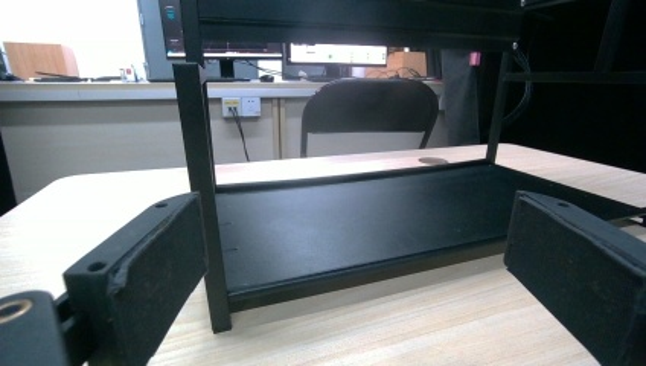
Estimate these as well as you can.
**Question:** The point at (108, 124) is further than the black rack @ (343, 221) by how much? Use inches.
**Answer:** 41.6in.

**Question:** Range to the point at (590, 116)? Use inches.
**Answer:** 46.2in.

**Question:** How much distance separates the camera from the point at (358, 238)? Use inches.
**Answer:** 11.4in.

**Question:** What is the distance between the camera and the point at (422, 246)? Use inches.
**Answer:** 10.9in.

